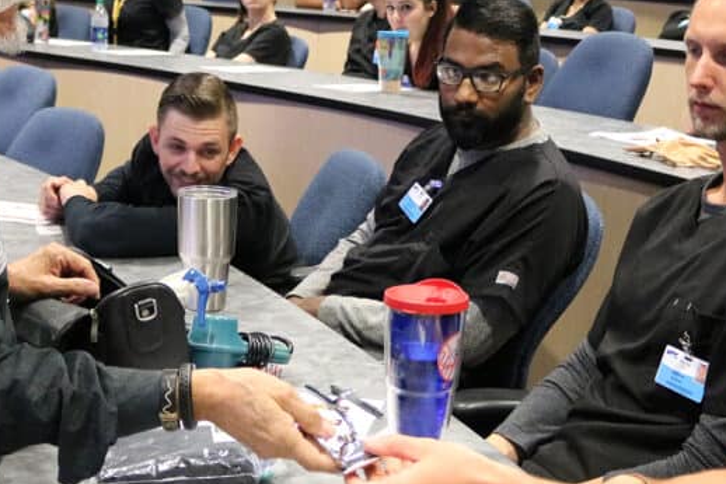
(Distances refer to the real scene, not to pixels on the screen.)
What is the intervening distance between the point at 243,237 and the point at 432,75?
220cm

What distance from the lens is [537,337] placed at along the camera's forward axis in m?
2.35

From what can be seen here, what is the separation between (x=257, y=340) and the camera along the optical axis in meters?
1.83

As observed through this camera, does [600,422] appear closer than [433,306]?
No

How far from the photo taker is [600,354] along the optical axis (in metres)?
2.01

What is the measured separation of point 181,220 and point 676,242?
0.86 metres

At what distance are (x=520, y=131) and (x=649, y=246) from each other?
0.66m

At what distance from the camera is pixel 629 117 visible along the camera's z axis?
176 inches

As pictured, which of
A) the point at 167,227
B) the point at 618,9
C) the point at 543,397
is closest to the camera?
the point at 543,397

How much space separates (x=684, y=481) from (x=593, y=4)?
648 centimetres

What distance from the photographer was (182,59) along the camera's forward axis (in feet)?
17.9

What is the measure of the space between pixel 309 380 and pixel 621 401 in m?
0.52

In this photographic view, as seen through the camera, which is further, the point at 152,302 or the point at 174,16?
the point at 174,16

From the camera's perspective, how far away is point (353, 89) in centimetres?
463

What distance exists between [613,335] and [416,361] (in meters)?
0.62

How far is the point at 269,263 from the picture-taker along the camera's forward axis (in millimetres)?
2805

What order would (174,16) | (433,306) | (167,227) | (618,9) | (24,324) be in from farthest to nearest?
(618,9) > (174,16) > (167,227) > (24,324) > (433,306)

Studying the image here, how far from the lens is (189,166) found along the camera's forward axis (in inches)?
104

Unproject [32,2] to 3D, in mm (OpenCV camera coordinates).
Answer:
(-441, -321, 1606)

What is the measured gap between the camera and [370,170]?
3062 millimetres

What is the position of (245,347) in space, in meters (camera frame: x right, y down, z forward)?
(-0.18, 0.16, 1.81)

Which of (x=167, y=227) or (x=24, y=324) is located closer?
(x=24, y=324)

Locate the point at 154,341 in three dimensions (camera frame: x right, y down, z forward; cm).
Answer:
(-29, 14, 166)
